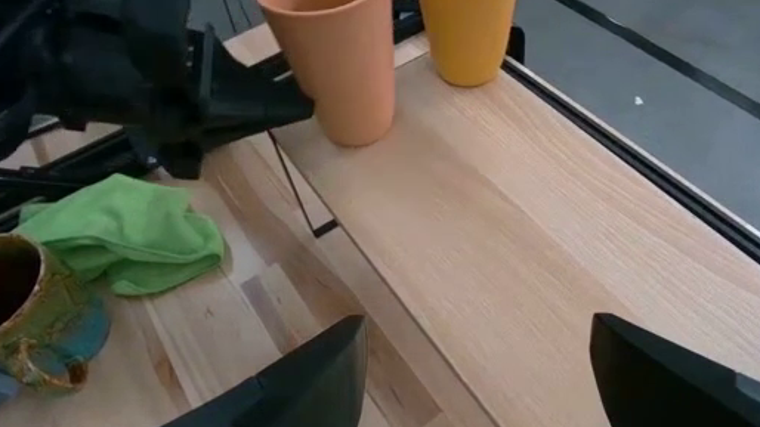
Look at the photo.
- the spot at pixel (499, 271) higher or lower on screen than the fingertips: Higher
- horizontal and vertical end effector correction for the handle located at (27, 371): Left: 0.331 meters, then down: 0.161 meters
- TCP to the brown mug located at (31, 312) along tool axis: 0.238 meters
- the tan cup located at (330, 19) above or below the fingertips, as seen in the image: Above
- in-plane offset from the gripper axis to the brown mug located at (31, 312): Left: 0.333 meters, then down: 0.121 meters
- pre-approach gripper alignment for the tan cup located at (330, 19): Left: 0.077 meters, then up: 0.085 meters
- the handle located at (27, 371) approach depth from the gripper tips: 0.216 meters
